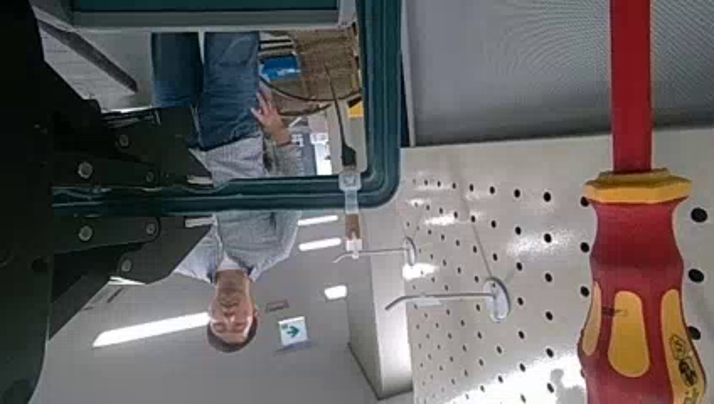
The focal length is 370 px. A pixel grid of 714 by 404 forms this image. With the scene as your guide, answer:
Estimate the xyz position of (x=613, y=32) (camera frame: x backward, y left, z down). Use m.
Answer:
(-0.107, -0.075, -0.051)

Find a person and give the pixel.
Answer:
[234, 164]

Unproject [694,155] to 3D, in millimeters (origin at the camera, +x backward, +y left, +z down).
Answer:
(-164, -151, -23)

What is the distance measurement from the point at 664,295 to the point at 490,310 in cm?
22.7

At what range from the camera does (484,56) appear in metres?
0.333

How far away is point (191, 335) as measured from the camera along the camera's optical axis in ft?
9.749

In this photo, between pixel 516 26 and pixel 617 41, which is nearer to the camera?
pixel 617 41

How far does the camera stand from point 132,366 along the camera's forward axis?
2.794m

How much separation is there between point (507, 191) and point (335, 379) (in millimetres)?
2797

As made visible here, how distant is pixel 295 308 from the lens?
318.1 cm

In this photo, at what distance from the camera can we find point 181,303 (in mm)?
3154

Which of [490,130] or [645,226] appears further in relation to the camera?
[490,130]

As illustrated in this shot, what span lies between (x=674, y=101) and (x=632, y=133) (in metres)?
0.126

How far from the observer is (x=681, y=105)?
7.44 inches

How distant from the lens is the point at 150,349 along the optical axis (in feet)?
9.423

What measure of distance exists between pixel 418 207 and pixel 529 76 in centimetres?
19.7

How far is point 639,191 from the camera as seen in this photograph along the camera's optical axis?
0.103 metres

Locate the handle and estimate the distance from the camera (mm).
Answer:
(635,268), 106 mm

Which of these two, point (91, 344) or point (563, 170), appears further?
point (91, 344)
